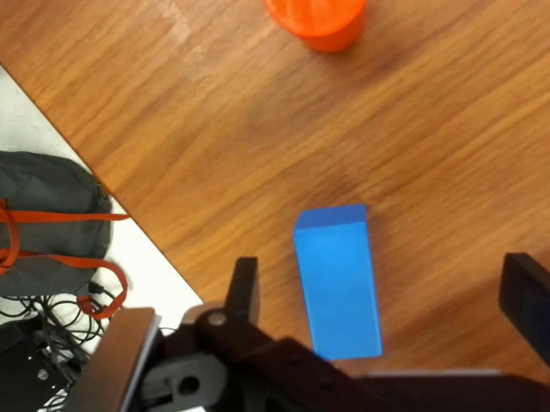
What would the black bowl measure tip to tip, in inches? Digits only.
black bowl not visible
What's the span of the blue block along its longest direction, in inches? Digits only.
2.5
